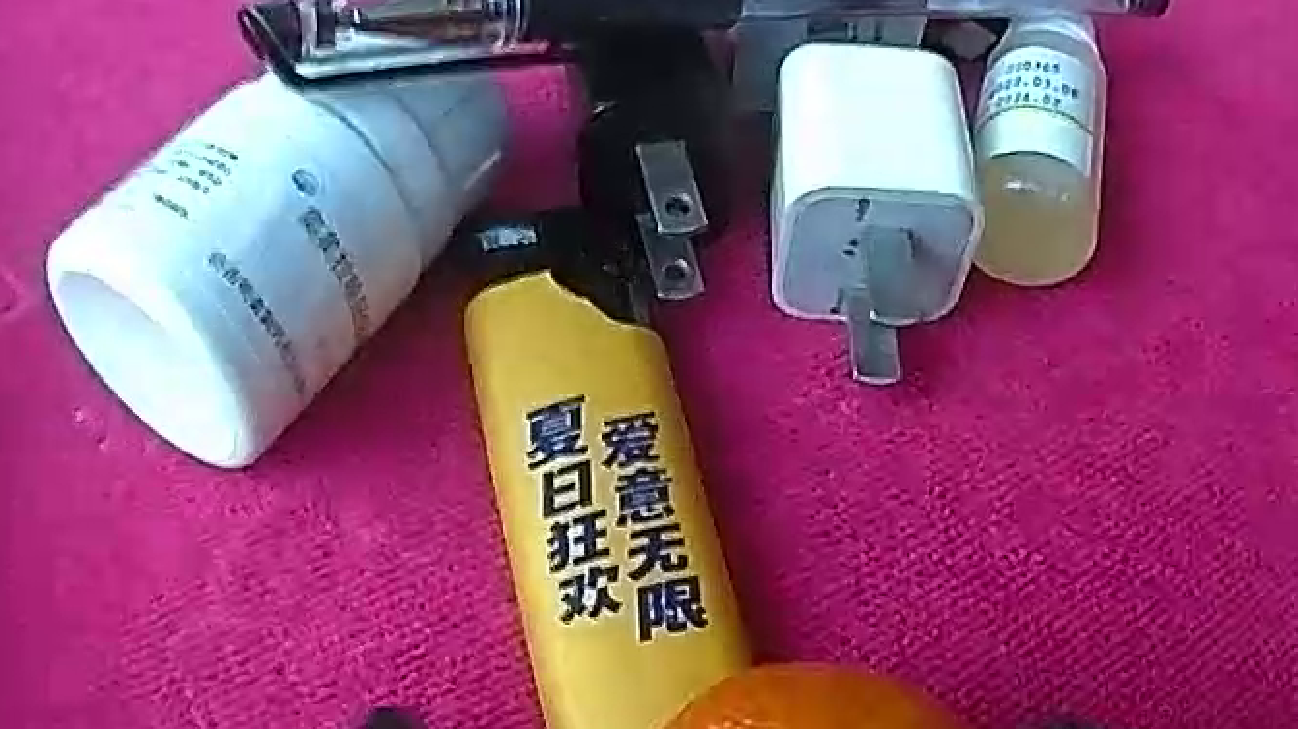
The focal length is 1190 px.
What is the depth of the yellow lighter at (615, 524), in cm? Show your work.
Actual size ≈ 2.3 cm
Edges: (506, 550), (708, 503)
Size in pixels = √((708 - 506)² + (550 - 503)²) = 207 px
Distance = focal length × actual size / size in pixels = 1190 × 2.3 / 207 = 13.2 cm
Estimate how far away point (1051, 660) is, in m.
0.137
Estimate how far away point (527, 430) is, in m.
0.137
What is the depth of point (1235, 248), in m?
0.177
